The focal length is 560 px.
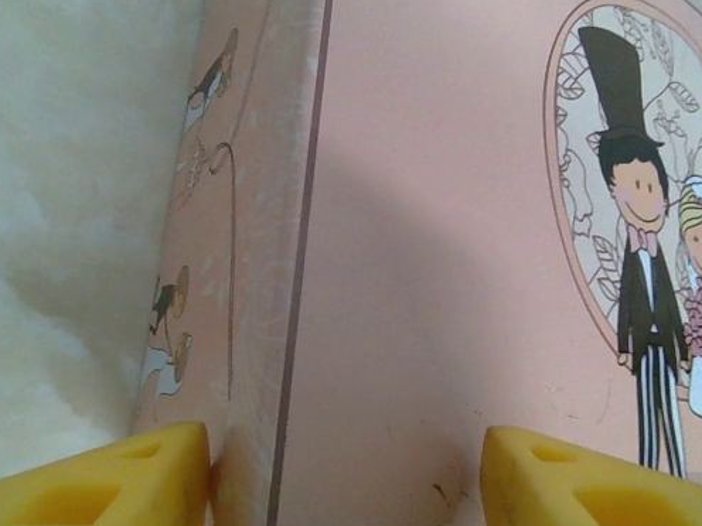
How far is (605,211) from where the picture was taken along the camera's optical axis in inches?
5.29

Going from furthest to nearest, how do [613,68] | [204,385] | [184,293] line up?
[613,68], [184,293], [204,385]

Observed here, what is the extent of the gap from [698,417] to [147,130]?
0.169 metres

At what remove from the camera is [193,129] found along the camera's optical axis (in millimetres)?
154

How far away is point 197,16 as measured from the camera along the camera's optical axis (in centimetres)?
17.6

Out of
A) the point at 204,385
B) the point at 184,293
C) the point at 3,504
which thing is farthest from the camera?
the point at 184,293

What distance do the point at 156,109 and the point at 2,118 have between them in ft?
0.133

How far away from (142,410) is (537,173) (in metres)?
0.111

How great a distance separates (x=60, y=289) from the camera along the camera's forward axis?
14.1cm

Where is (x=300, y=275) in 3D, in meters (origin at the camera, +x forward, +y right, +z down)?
(0.085, -0.008, 0.002)

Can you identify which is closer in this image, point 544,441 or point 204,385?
point 544,441

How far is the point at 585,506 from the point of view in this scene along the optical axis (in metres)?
0.073

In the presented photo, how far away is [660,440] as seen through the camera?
133mm

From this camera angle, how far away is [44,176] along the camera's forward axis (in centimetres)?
14.3

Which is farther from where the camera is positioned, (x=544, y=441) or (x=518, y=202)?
(x=518, y=202)

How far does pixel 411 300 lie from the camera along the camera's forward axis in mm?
96

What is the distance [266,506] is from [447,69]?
85 millimetres

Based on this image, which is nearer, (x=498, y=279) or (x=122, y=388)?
(x=498, y=279)

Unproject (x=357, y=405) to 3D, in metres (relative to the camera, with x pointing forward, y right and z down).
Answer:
(0.086, 0.001, 0.022)

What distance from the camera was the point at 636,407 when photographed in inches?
5.09

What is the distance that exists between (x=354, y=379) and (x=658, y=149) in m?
0.120

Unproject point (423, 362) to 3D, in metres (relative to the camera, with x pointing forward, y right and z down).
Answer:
(0.095, 0.012, 0.017)

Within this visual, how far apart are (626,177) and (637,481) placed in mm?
92
